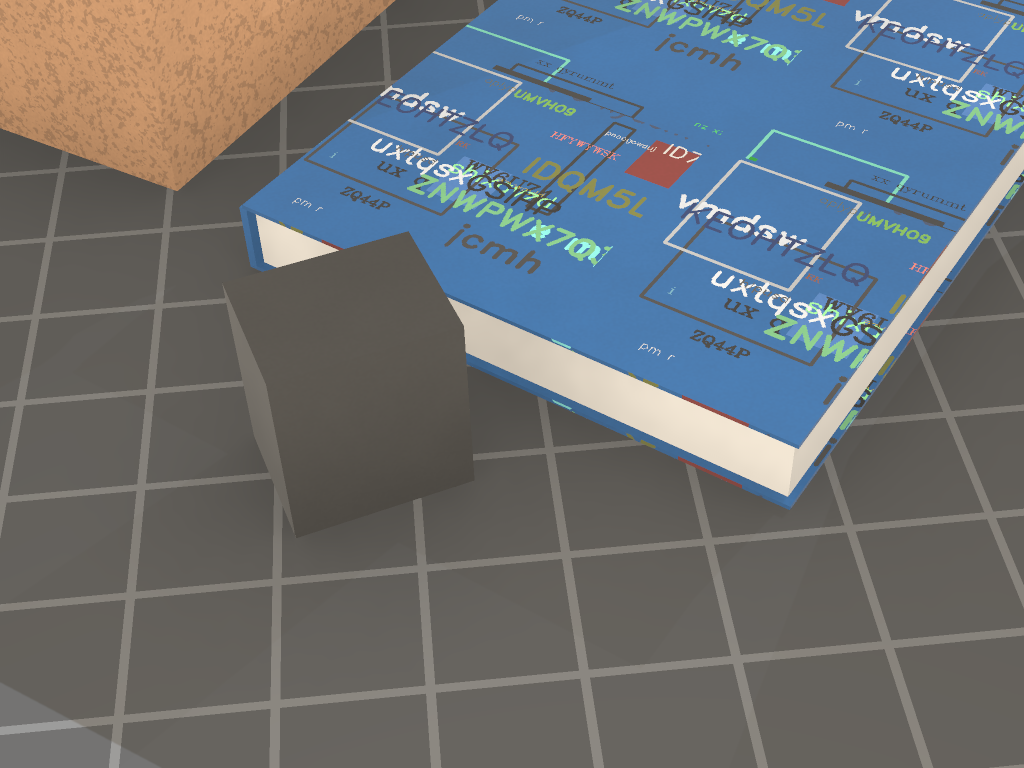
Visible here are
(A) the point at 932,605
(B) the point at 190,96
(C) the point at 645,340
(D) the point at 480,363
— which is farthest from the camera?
(B) the point at 190,96

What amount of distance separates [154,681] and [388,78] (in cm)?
18.8

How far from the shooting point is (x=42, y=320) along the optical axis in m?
0.34

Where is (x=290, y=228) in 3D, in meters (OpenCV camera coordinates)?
(-0.047, -0.033, 0.335)

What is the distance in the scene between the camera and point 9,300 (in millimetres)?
347

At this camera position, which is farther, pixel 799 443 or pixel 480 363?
pixel 480 363

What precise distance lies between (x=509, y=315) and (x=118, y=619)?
0.09 metres

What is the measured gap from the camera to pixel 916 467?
11.98 inches

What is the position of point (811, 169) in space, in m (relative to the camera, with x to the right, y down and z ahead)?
(0.065, -0.047, 0.343)

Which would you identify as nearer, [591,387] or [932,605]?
[932,605]

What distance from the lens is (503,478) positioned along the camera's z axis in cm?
30.5

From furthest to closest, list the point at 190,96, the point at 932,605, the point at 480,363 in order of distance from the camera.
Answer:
the point at 190,96
the point at 480,363
the point at 932,605

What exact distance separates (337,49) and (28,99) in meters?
0.08

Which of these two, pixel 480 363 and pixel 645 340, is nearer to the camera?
pixel 645 340

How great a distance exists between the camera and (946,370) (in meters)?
0.32

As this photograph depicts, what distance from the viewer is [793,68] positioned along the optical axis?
0.37m

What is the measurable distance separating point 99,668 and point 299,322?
70 millimetres

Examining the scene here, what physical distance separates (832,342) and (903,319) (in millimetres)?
27

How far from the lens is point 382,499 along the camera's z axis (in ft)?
0.98

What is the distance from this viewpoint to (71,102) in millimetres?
373

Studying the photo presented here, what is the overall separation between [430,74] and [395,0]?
0.223ft

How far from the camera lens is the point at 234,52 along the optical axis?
0.38 meters

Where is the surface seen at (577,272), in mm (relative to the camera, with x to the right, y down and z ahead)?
(13, -23, 321)
